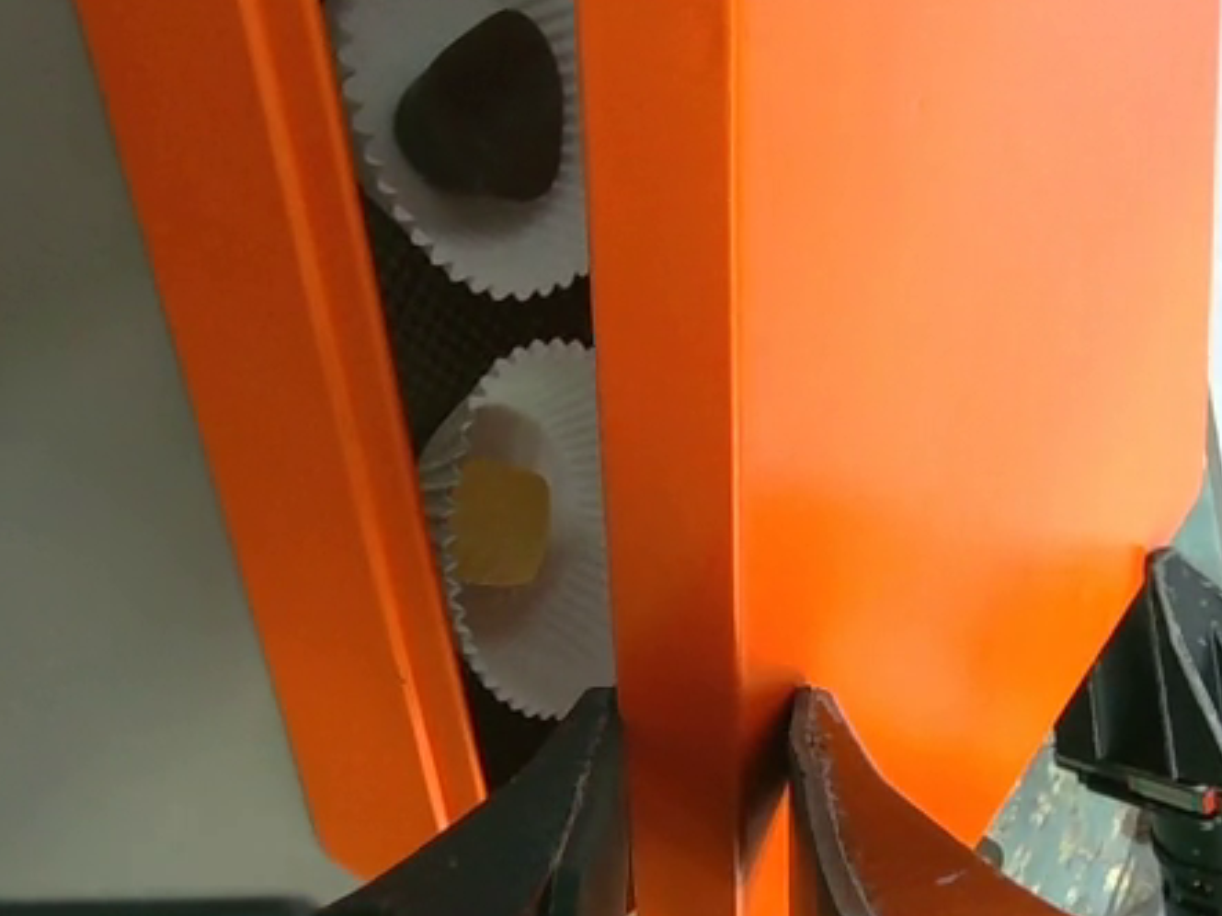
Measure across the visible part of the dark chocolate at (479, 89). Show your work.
Real span: about 3.2 cm
Opposite edges: (479, 23), (479, 197)
Span in pixels = 197 - 23 = 174 px
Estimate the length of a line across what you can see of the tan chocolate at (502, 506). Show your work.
Real span: about 2.7 cm
Opposite edges: (502, 459), (502, 589)
Span in pixels = 589 - 459 = 130 px
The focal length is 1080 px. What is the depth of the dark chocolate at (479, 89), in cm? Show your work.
Depth = focal length * real span / span in pixels = 1080 * 3.2 / 174 = 19.9 cm
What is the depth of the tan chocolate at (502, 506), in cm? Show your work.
Depth = focal length * real span / span in pixels = 1080 * 2.7 / 130 = 22.4 cm
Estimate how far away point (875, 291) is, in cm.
14.1
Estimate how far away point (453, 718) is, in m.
0.17
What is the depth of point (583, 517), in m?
0.25
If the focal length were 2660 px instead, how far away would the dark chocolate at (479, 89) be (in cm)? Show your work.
Depth = focal length * real span / span in pixels = 2660 * 3.2 / 174 = 48.9 cm
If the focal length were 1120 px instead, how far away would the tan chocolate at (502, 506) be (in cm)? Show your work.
Depth = focal length * real span / span in pixels = 1120 * 2.7 / 130 = 23.3 cm
